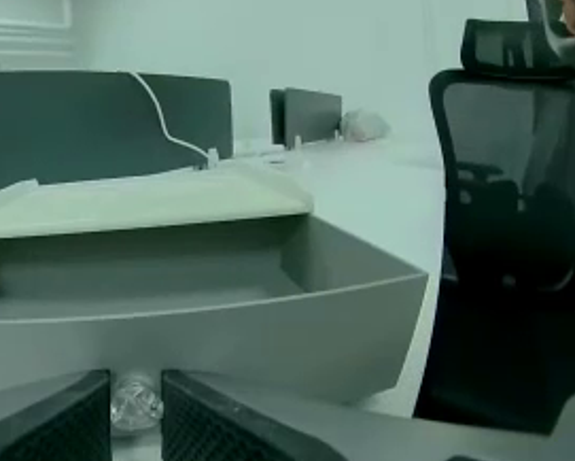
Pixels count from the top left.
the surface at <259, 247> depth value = 23.8 centimeters
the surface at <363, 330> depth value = 13.5 centimeters
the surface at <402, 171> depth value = 84.6 centimeters
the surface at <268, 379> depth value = 12.1 centimeters
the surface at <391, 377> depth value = 14.9 centimeters
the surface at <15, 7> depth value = 200.0 centimeters
